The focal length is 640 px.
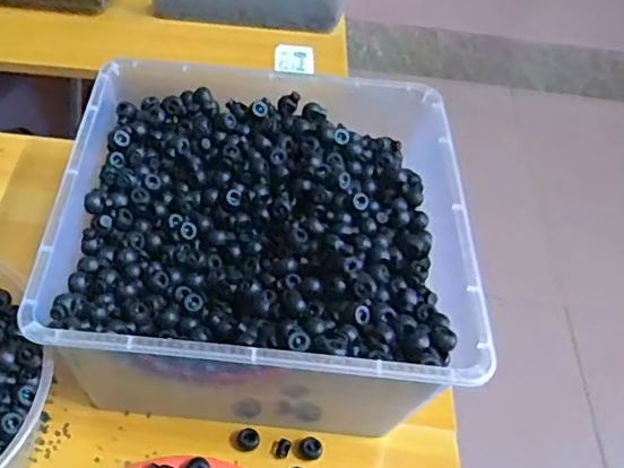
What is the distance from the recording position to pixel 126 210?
1.657ft

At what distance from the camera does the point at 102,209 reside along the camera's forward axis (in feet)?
1.611

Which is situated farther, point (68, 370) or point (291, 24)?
point (291, 24)

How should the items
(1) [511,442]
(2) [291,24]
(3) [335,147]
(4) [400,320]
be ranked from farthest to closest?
1. (1) [511,442]
2. (2) [291,24]
3. (3) [335,147]
4. (4) [400,320]

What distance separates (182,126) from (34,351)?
9.33 inches

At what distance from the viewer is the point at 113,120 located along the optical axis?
56.2 cm

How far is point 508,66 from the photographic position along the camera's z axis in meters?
1.699

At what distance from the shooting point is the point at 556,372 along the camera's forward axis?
1164mm

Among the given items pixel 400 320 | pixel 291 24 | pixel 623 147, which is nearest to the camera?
pixel 400 320

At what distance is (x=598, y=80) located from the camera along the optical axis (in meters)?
1.621

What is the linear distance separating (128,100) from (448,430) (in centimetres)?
39.1

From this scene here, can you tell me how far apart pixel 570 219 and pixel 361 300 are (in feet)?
3.225

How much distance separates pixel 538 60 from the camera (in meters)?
1.704

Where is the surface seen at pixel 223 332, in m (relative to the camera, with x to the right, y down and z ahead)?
(-0.066, 0.072, 0.458)

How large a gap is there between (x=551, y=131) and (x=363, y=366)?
1247 mm

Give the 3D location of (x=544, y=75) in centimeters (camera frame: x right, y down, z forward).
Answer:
(53.2, -36.8, 164.9)

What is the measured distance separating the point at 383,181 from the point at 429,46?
1.197 meters

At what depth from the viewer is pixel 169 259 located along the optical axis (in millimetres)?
499

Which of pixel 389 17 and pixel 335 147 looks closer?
pixel 335 147

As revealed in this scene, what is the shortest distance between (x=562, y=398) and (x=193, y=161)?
2.804ft

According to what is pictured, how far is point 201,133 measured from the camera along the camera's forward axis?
0.551m

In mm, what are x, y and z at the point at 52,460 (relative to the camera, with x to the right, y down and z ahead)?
(-199, 174, 456)

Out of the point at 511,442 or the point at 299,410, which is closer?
the point at 299,410
